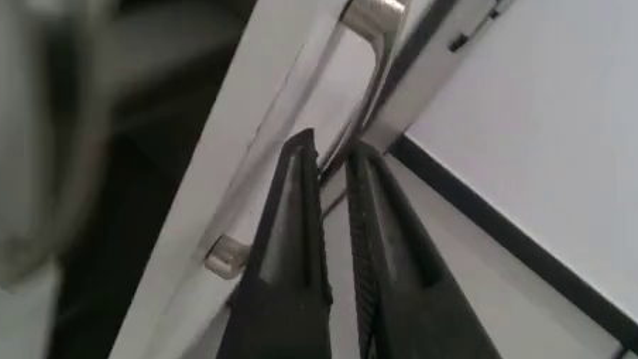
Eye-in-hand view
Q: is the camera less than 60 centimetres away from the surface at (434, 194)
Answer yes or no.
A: no
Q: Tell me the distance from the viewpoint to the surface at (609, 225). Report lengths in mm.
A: approximately 1043 millimetres
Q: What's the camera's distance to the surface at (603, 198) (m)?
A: approximately 1.087 metres
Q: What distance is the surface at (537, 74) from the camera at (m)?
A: approximately 1.006 metres
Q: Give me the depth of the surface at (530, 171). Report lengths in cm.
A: approximately 109.7 centimetres
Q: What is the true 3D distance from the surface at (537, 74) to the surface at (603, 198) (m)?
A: approximately 0.340 metres
